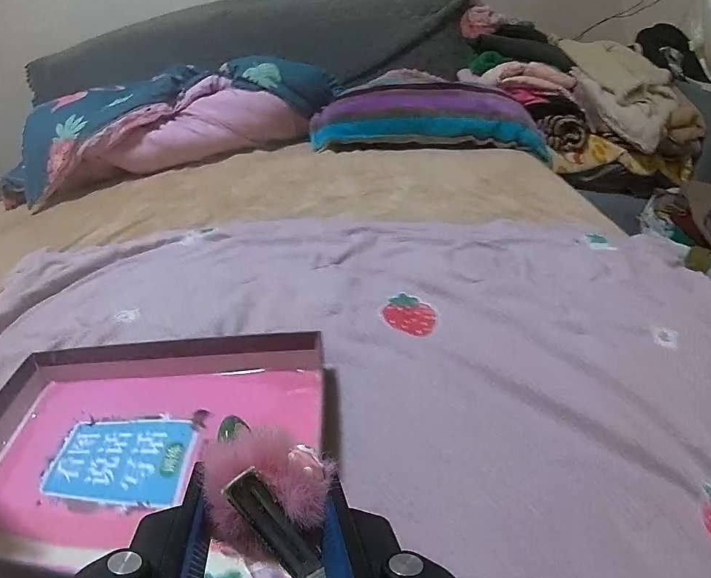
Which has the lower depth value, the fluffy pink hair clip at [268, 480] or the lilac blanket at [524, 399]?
fluffy pink hair clip
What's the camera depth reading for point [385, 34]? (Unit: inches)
68.9
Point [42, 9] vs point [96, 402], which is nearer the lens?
point [96, 402]
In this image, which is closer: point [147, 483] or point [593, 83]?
point [147, 483]
